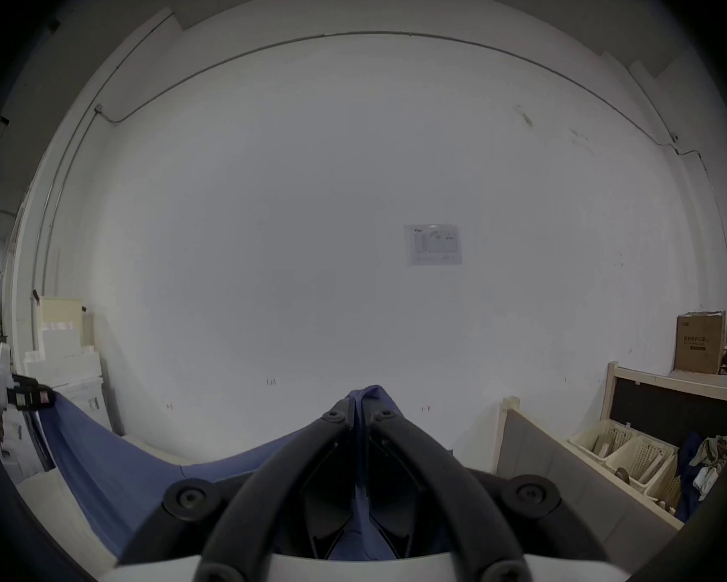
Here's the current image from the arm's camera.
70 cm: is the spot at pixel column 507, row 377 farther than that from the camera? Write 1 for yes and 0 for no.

1

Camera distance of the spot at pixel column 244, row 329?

~87.8 cm

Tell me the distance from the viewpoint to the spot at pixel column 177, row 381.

~86.2 cm

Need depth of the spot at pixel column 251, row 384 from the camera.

~85.5 cm

